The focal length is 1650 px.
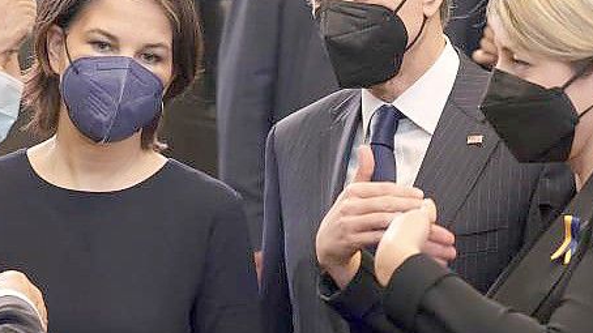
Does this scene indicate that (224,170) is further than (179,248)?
Yes

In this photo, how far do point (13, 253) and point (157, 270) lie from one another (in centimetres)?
28

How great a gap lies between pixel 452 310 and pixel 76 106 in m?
0.88

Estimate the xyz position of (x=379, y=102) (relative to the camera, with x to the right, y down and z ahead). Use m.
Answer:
(0.17, -0.13, 3.42)

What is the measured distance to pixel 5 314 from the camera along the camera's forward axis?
108 inches

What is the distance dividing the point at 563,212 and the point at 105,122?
88 cm

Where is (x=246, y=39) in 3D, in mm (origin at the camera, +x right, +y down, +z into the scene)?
(-140, -354, 4607)

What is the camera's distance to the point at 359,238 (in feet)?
9.82

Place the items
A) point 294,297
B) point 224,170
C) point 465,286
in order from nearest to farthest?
point 465,286 < point 294,297 < point 224,170

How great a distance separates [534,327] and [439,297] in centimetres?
16

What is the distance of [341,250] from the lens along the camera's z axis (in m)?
3.06

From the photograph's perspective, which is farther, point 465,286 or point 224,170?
point 224,170

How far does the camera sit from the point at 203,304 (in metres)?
3.21

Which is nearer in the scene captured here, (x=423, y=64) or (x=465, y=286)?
(x=465, y=286)

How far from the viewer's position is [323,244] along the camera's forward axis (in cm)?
308

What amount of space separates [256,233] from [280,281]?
1.09 meters

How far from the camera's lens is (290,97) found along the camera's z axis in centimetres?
457

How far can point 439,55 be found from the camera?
3.42 meters

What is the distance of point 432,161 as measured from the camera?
3.28 m

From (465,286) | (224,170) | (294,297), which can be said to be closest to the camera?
(465,286)

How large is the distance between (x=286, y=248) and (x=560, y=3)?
32.4 inches

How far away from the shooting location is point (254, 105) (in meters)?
4.59

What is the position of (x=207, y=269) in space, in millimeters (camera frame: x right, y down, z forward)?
(-175, 202, 3221)
